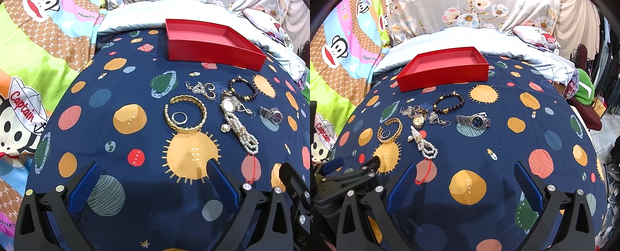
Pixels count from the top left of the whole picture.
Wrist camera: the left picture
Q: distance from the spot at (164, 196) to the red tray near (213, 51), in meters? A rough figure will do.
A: 0.26m.
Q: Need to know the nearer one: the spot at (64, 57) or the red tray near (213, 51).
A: The red tray near (213, 51).
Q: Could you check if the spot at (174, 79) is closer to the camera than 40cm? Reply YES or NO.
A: YES.
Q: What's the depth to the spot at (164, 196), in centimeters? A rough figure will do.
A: 12cm.
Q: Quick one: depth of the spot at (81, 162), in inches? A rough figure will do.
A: 5in.
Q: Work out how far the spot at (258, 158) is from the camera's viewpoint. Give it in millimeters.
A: 127mm.
